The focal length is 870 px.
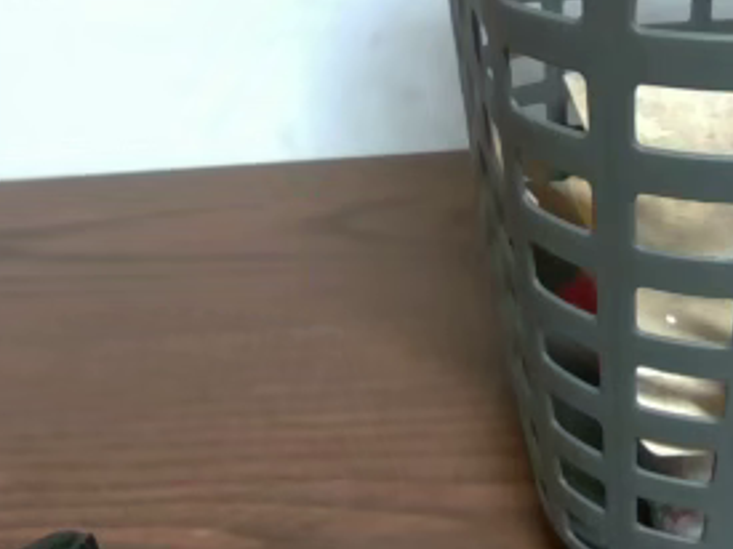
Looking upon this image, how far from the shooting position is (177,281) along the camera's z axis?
0.501m

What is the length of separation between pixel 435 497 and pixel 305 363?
4.35 inches

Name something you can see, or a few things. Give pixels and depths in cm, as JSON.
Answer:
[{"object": "basket", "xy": [539, 331], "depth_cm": 21.5}]

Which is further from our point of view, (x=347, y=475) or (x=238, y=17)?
(x=238, y=17)

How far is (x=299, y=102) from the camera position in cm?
61.4

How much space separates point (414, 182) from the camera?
583mm

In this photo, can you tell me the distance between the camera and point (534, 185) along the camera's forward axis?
0.631 ft

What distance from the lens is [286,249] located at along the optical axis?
0.519 m

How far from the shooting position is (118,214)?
58.2 cm

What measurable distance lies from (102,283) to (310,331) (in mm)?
133

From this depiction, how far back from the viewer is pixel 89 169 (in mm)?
644

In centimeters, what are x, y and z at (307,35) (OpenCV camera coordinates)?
(-3.6, -15.8, 59.0)

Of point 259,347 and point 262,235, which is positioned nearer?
point 259,347

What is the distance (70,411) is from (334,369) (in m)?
0.116

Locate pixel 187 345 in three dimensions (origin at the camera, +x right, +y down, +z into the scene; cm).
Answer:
(-8.5, 3.5, 44.5)

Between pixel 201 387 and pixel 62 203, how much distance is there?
0.799ft

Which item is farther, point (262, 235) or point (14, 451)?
point (262, 235)

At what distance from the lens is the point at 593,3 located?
146 millimetres
